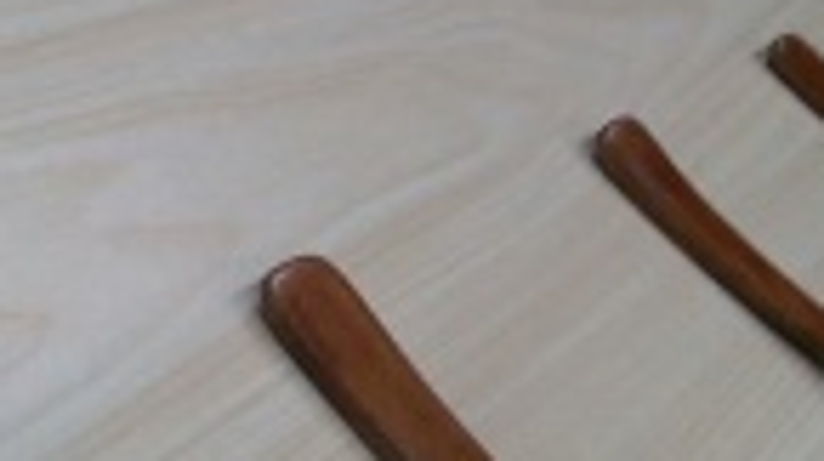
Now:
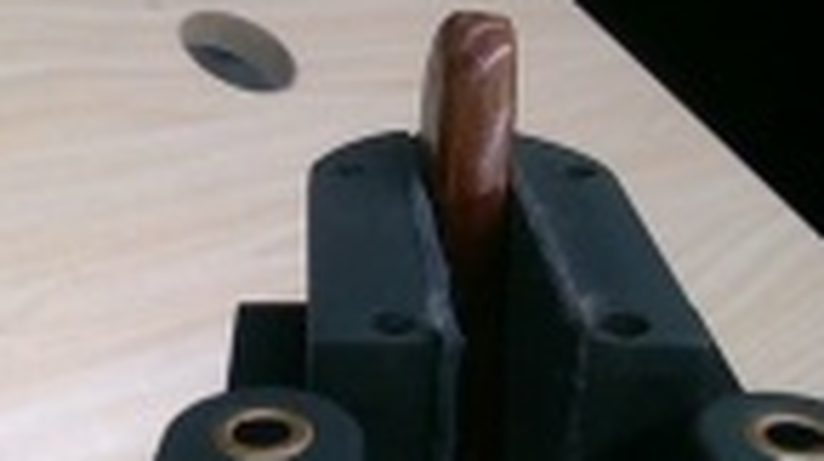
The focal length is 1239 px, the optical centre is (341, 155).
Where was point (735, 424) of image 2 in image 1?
on the gripper
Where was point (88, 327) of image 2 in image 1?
out of view
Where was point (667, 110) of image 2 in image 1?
out of view
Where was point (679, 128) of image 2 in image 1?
out of view
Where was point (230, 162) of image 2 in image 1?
out of view
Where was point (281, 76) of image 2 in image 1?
out of view
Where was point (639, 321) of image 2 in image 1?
on the gripper
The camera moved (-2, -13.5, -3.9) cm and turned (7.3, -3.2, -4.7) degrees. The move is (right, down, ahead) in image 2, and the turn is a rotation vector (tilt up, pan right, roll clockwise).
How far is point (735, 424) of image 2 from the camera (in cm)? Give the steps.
Match in image 1: it moves with the camera, so can't triangulate
Depth by eye: about 7.1 cm
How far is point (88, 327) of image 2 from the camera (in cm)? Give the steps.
Match in image 1: out of view, so can't triangulate
Depth by eye: about 35.2 cm
